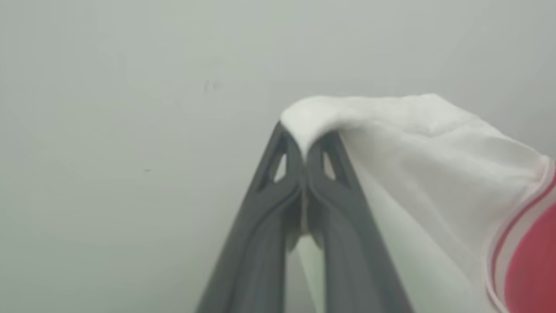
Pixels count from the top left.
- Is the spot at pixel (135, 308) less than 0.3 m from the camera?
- No.
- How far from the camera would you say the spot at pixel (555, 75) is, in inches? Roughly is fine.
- 25 in.
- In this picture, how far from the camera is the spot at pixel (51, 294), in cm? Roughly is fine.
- 63 cm.
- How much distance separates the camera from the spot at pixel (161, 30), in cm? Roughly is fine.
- 52 cm.
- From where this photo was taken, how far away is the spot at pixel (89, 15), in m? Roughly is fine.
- 0.51 m.
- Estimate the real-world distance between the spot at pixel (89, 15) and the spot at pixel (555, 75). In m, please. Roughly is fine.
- 0.71 m.
